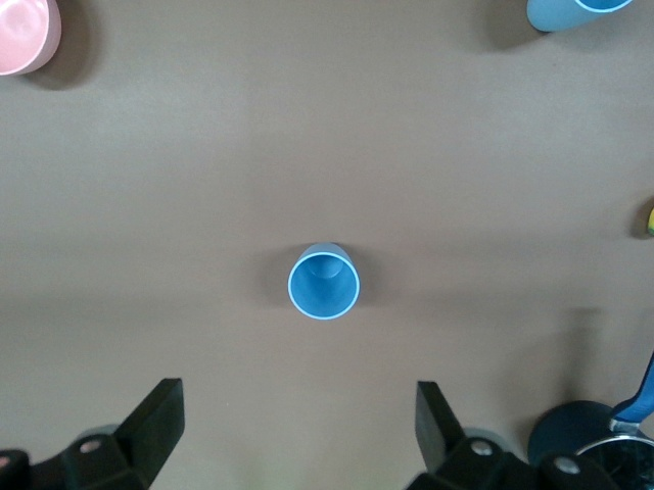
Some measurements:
(1) I need to know which is nearer the camera, the point at column 343, row 121 or the point at column 379, row 454.
Solution: point at column 343, row 121
(2) From this vantage point, how far off is the point at column 518, row 253, in centimetres?
Solution: 53.3
(3) Please tell me the depth of the upright blue cup at column 324, row 281 as seen from the camera. Use centimetres.
Solution: 53.0
(4) For this image, determine the depth of the point at column 590, row 286. Use centimetres.
Solution: 54.4
